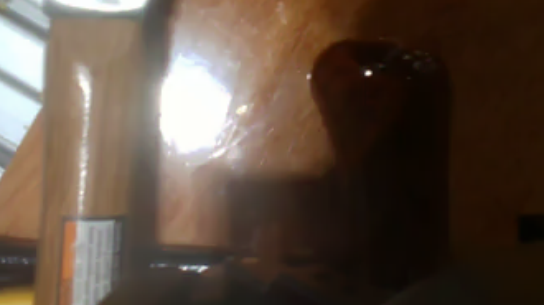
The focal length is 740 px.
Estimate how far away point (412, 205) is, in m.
0.203
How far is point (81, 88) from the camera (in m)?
0.219
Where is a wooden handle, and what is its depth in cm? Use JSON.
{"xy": [98, 68], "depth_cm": 22.0}
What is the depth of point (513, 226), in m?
0.263
